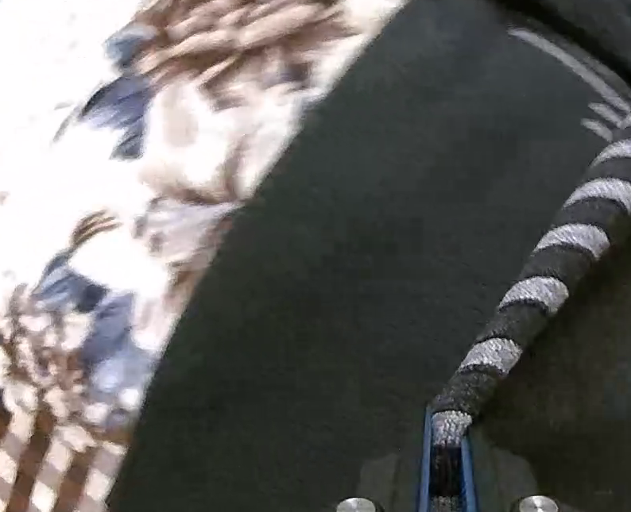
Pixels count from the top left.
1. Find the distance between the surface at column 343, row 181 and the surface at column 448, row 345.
Estimated: 10 centimetres.
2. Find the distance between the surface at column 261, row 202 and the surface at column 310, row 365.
Estimated: 8 centimetres.
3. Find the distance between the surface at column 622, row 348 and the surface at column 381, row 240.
Estimated: 13 centimetres.
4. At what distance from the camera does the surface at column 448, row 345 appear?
Somewhere near 22 centimetres.
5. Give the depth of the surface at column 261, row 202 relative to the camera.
The camera is 24 centimetres from the surface at column 261, row 202.
